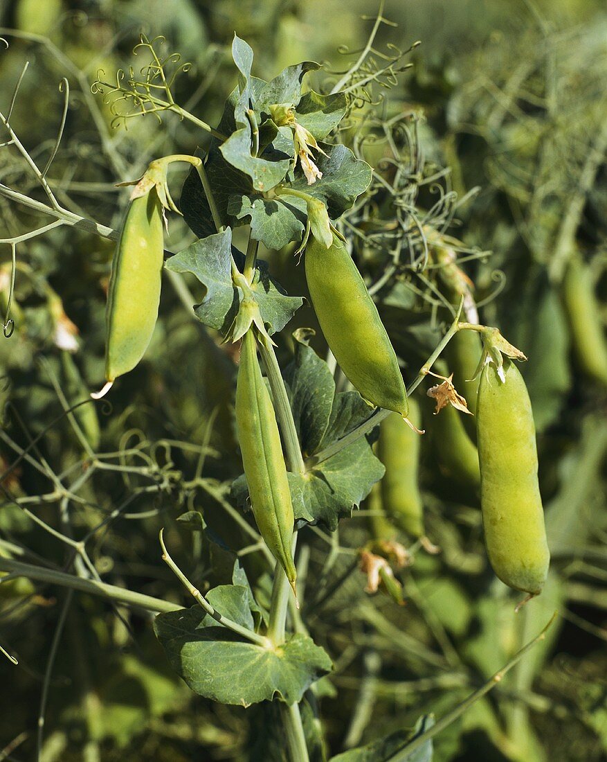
Estimate the true distance between the vine stem at pixel x=386, y=413 and the pale green pea pod at pixel x=264, y=458. Reply in plain English. The distance separating the vine stem at pixel x=386, y=413 and the pale green pea pod at pixel x=264, y=458 is roughly 43 millimeters.
How wide does the hand have to open to take the vine stem at pixel x=386, y=413? Reply in plain English. Side to side, the width of the vine stem at pixel x=386, y=413 is about 3 millimeters.
The length of the pale green pea pod at pixel x=264, y=458 is what? Reply in plain English. The maximum extent of the pale green pea pod at pixel x=264, y=458 is roughly 66 millimeters.
